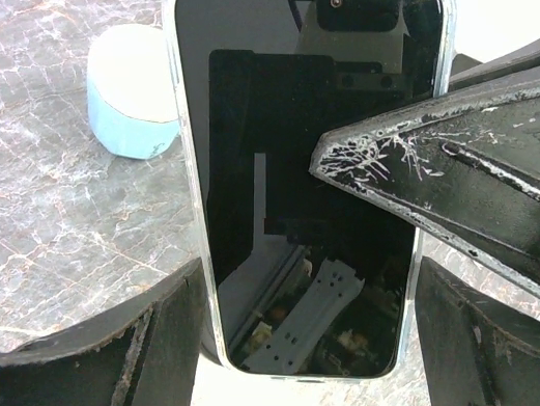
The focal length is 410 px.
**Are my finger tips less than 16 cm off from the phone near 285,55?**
yes

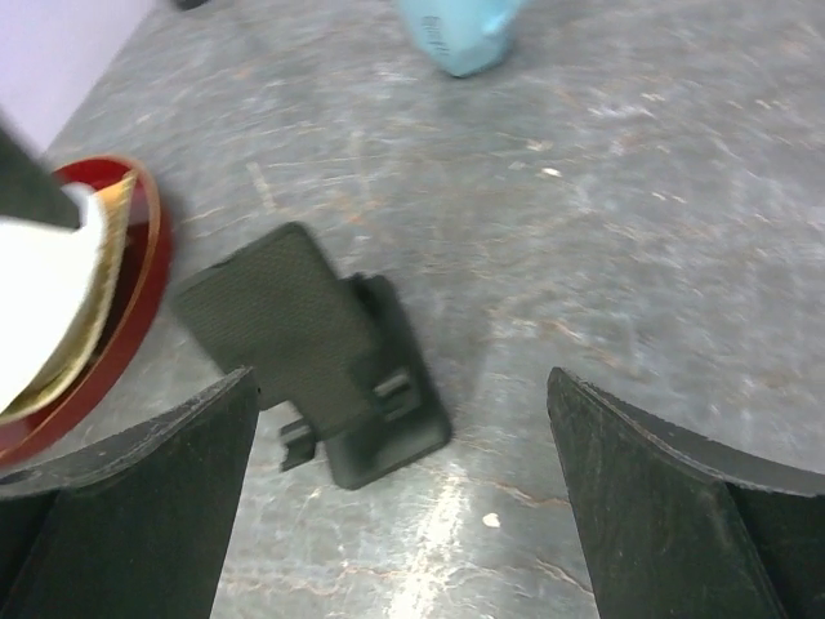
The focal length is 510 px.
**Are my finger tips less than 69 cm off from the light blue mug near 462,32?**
yes

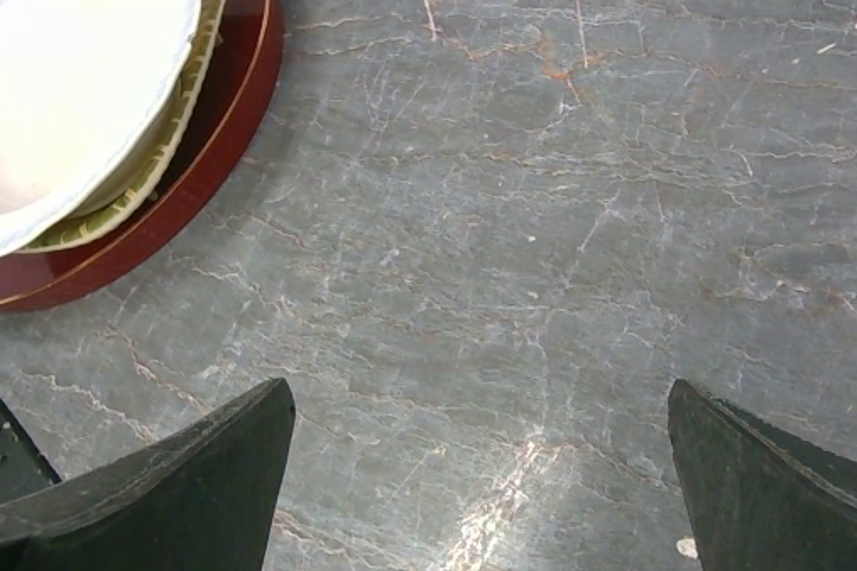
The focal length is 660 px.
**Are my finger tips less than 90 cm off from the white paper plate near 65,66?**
yes

